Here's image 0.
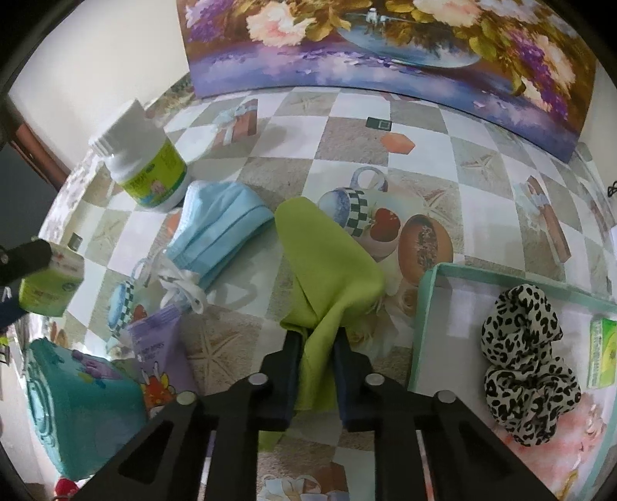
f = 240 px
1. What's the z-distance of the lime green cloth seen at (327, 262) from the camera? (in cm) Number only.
12.4
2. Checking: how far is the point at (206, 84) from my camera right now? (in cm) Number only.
25.2
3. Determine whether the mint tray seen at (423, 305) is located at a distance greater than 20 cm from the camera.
no
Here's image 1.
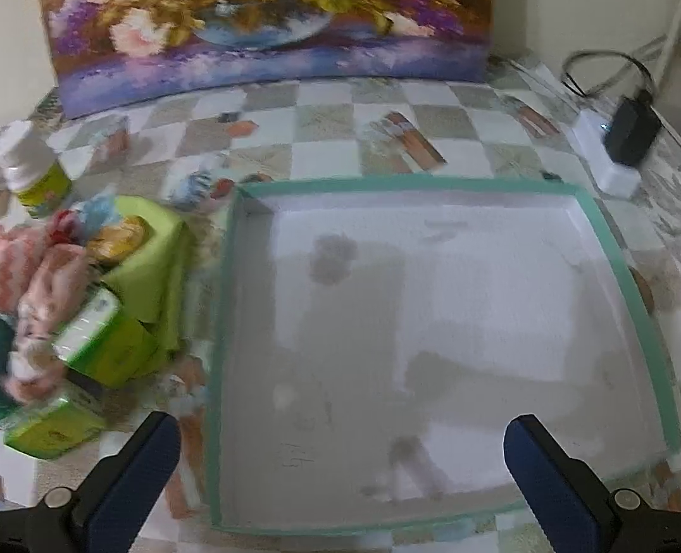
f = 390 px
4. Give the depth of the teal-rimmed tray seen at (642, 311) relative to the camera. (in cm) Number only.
22.6
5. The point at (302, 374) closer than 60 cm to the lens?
yes
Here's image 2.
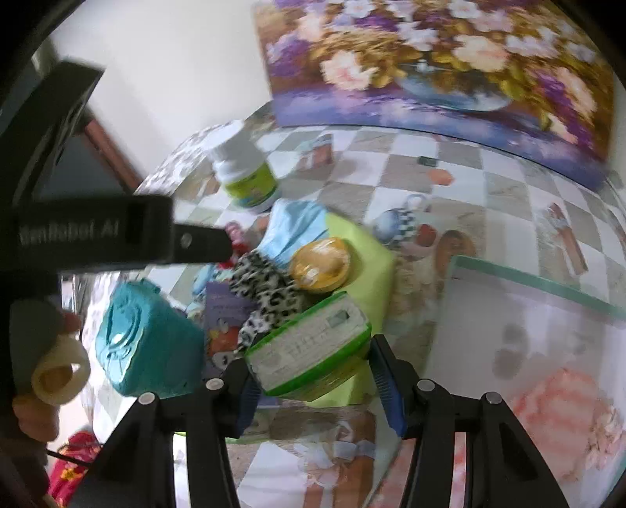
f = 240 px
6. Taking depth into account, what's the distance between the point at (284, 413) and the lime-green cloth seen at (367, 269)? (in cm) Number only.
12.9
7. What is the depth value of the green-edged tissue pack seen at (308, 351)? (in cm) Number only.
8.5
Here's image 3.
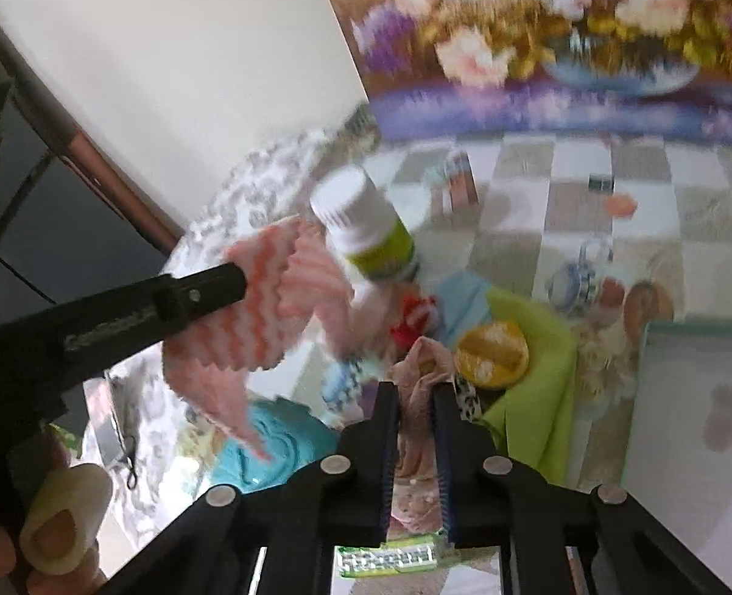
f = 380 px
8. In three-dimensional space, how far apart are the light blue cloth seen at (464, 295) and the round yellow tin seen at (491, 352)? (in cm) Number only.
6.1
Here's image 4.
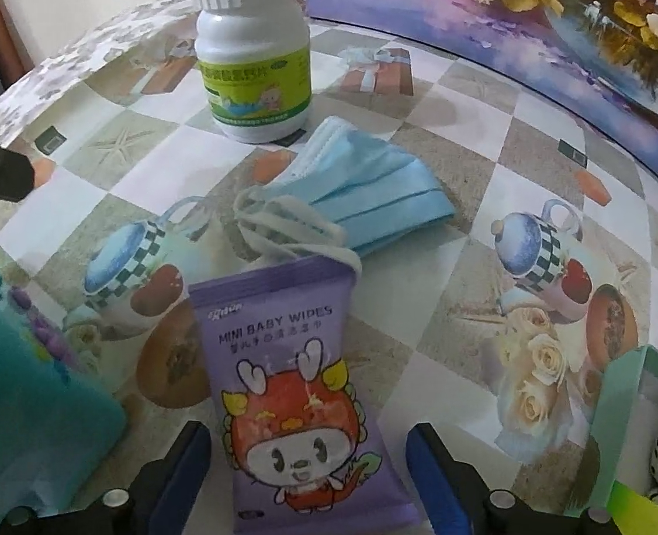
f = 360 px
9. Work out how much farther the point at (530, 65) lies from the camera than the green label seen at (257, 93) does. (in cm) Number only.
8.6
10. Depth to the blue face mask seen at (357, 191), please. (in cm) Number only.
15.2
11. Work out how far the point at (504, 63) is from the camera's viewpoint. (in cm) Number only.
26.6
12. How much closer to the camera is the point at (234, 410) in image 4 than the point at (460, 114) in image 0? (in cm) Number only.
9.6
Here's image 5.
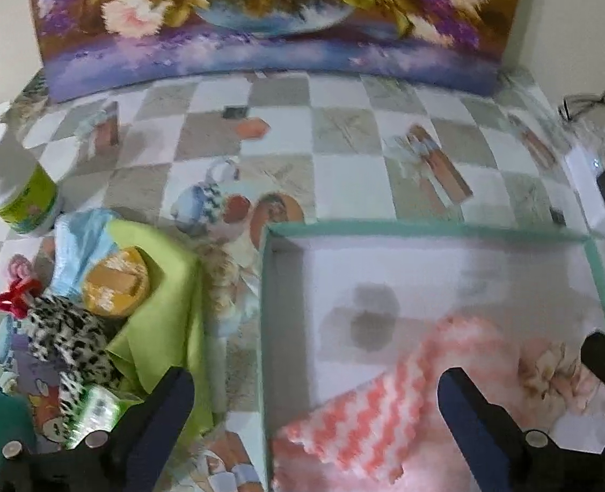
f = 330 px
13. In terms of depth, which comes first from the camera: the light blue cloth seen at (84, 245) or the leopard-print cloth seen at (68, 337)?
leopard-print cloth
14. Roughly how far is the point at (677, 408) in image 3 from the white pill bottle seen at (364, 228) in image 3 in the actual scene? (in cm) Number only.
26.4
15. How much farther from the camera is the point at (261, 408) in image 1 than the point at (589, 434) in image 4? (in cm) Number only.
10.5
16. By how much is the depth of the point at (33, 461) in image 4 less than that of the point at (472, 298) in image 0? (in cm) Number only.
6.1
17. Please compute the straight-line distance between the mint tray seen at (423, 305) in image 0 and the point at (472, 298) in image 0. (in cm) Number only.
5.1
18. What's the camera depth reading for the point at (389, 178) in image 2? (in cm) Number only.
25.4
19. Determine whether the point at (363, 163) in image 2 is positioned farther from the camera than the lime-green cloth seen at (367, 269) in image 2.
yes
